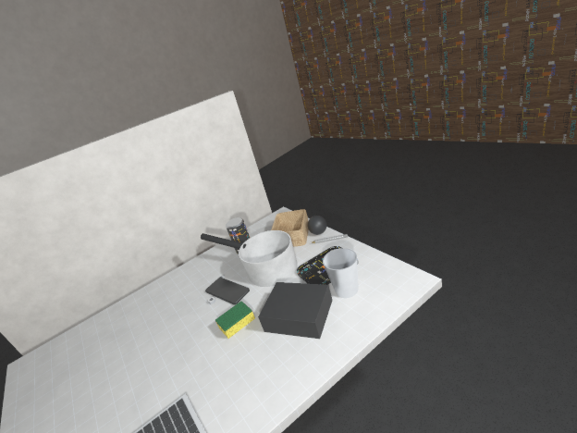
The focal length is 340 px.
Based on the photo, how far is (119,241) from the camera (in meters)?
1.276

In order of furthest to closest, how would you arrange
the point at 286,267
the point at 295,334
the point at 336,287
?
the point at 286,267, the point at 336,287, the point at 295,334

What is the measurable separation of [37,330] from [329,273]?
1.067 metres

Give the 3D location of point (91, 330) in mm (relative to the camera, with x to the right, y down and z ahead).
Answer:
(-623, 361, 1080)

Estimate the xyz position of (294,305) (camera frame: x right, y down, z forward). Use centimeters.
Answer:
(1.5, 22.6, 86.7)

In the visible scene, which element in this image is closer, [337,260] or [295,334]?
[295,334]

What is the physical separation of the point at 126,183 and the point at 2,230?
0.386m

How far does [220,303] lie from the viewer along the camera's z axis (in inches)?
40.85

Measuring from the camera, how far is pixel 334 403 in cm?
157.9

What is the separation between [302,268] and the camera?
1.074 metres

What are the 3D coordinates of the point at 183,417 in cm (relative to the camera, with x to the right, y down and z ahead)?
(-22.2, 42.5, 72.5)

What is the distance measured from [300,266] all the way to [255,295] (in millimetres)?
165

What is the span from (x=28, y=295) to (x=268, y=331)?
2.857 feet

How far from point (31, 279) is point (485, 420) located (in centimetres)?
176.5

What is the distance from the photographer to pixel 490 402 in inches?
55.91

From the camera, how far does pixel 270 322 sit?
0.862 metres

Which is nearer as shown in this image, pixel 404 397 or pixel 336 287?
pixel 336 287

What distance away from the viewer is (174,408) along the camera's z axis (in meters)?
0.749

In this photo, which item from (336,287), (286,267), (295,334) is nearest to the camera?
(295,334)

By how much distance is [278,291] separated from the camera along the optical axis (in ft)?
3.041

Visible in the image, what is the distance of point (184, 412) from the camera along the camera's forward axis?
0.738 m

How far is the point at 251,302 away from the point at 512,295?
1.555 m

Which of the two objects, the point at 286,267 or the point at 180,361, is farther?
the point at 286,267
